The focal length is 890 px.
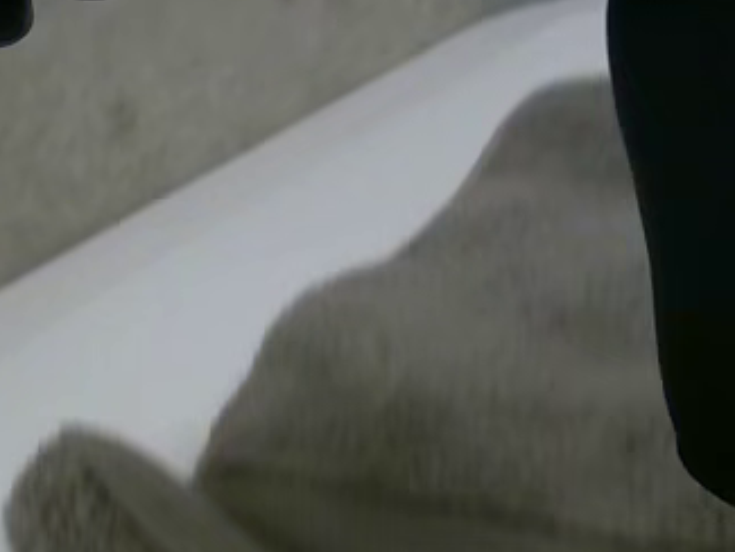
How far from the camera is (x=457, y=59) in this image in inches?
32.74

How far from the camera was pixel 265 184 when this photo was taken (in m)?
0.66

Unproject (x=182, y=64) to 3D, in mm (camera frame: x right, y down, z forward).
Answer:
(-153, -174, 724)

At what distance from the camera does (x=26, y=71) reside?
63.6 centimetres

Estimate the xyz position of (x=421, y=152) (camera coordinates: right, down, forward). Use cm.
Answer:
(3.6, -8.4, 62.0)

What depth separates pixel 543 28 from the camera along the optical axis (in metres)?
0.85

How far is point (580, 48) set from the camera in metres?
0.75

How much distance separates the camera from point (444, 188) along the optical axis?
0.54 m

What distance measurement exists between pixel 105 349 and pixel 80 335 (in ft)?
0.14

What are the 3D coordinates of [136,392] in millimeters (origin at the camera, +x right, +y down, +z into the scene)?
(-107, 54, 403)

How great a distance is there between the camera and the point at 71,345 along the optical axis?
0.48m

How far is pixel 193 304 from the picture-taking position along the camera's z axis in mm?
487

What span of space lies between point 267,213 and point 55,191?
0.18 meters

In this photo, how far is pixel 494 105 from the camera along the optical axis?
672 mm

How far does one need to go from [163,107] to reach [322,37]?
183 millimetres

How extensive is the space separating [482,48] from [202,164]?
11.47 inches
